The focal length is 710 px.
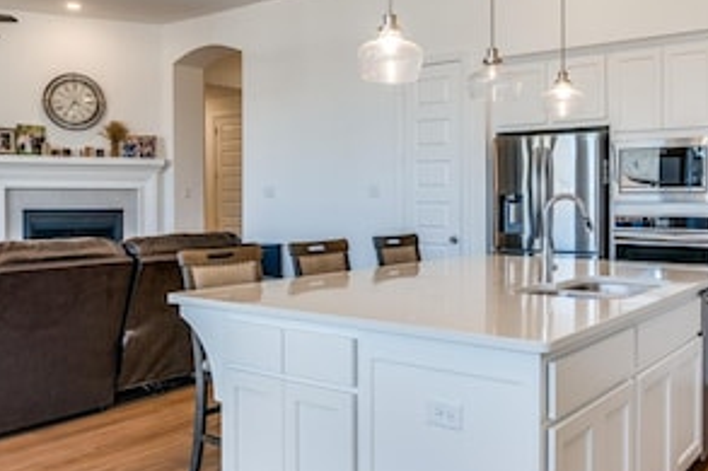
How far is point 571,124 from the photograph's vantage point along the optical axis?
16.4ft

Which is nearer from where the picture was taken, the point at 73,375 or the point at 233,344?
the point at 233,344

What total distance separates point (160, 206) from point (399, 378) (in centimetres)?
655

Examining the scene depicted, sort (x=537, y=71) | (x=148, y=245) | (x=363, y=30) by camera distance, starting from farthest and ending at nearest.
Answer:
1. (x=363, y=30)
2. (x=537, y=71)
3. (x=148, y=245)

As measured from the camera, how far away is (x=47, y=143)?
760 centimetres

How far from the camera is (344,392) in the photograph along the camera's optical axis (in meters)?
2.17

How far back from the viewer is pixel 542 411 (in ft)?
5.78

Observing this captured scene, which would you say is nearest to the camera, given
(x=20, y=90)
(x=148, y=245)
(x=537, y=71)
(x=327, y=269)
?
(x=327, y=269)

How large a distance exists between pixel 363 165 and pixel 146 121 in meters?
3.08

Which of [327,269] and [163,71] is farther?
[163,71]

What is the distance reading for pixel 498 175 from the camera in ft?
17.7

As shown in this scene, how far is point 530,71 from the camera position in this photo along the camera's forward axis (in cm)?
521

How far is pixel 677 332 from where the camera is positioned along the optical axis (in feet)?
8.50

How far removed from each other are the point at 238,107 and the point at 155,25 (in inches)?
89.5

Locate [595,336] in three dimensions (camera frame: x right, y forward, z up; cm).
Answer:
(68, 196, -28)

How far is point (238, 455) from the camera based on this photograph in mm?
2518

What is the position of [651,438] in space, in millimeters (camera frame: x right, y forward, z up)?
(1042, 2433, -705)

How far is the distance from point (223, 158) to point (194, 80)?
201cm

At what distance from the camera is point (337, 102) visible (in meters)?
6.52

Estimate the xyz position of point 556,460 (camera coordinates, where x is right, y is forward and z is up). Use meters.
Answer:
(0.52, 1.80, -0.57)

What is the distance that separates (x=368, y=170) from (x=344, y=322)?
14.2 ft

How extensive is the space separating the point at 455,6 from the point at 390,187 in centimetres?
160

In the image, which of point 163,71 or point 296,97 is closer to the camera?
point 296,97
